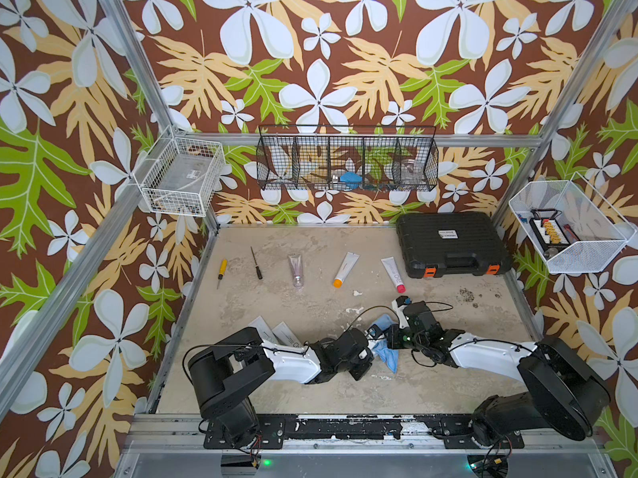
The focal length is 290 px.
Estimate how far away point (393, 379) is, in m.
0.850
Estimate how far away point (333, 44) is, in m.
0.755
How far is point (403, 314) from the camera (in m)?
0.747
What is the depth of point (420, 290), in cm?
103.7
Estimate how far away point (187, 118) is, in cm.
91.5
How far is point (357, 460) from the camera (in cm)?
72.8
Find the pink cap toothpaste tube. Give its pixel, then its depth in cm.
(389, 263), 110.1 cm
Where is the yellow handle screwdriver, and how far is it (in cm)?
(224, 264), 110.3 cm
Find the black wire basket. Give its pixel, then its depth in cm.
(304, 158), 100.0 cm
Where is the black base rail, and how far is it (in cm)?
(221, 432), 75.5 cm
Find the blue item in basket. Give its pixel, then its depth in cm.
(351, 179), 96.3 cm
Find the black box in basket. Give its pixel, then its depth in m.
(547, 230), 0.846 m
